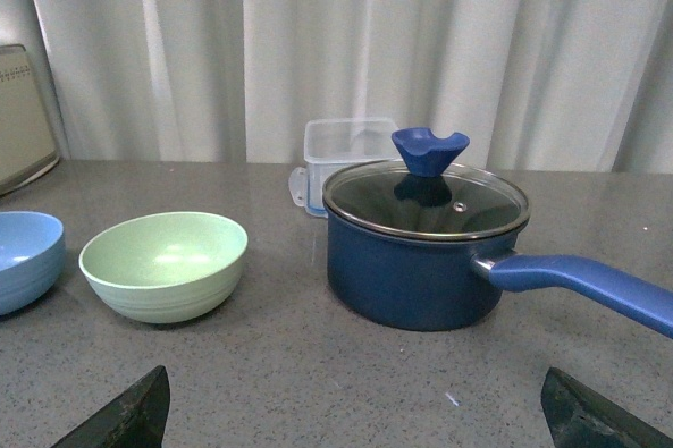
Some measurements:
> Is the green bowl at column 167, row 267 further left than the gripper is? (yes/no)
yes
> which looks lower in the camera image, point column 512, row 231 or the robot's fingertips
the robot's fingertips
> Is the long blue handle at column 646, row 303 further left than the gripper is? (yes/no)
no
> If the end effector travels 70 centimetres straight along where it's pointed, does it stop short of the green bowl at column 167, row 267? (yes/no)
no
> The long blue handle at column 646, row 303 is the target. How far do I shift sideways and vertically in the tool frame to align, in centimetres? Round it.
right by 17 centimetres and down by 6 centimetres
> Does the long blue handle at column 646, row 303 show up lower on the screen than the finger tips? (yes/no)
no
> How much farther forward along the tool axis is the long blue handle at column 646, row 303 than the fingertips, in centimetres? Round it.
12 centimetres
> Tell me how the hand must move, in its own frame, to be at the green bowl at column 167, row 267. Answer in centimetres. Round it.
left by 15 centimetres, down by 14 centimetres and forward by 30 centimetres
